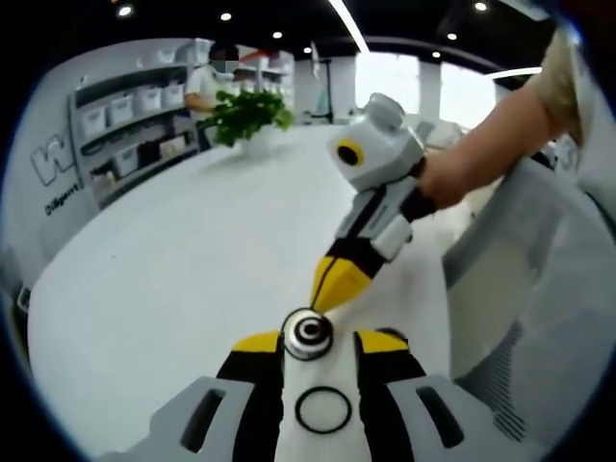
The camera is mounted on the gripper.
Estimate the true distance between the wheel at pixel [308, 333] and the point at [318, 68]. Tell me briefly.
I get 212.1 centimeters.

What's the distance from my viewpoint to the wheel at pixel [308, 333]? Tell me briefly.
About 16.6 centimeters.

Depth reading at the point at [362, 76]? Tell me briefly.
That's 391.0 centimeters.

Tell me how far into the scene the point at [392, 85] sits, measured from the camera. Tell me briefly.
Its depth is about 380.4 centimeters.

